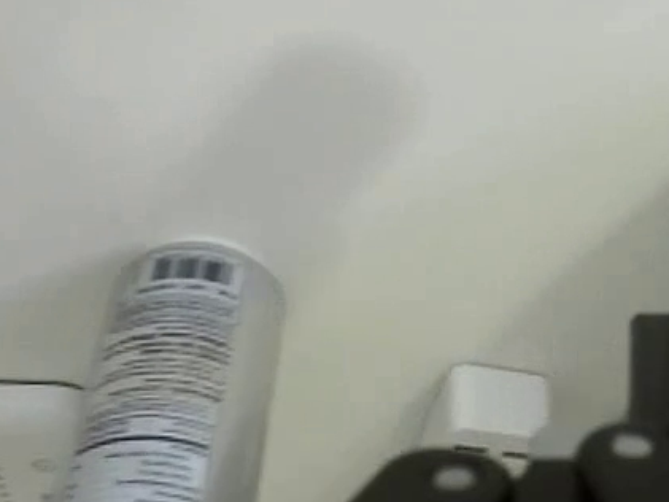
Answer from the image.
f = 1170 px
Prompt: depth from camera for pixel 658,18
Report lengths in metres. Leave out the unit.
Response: 0.342

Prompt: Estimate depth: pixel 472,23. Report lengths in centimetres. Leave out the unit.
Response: 35.0

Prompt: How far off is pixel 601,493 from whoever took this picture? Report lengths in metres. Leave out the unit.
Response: 0.114

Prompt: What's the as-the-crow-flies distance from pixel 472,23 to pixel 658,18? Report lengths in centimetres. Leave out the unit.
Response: 5.6

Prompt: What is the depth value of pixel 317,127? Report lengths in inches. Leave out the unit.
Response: 15.1

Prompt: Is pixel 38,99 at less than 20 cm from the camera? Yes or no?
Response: no

